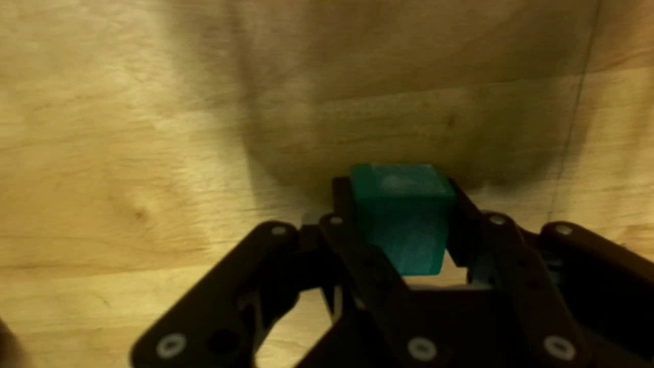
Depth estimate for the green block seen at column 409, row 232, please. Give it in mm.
145
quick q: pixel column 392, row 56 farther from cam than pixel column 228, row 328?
Yes
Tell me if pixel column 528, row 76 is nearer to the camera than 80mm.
No
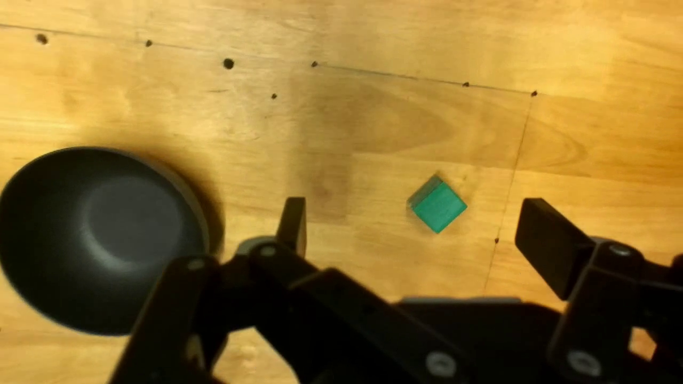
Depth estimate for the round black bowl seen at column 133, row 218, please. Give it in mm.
377
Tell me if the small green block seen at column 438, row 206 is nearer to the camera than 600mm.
Yes
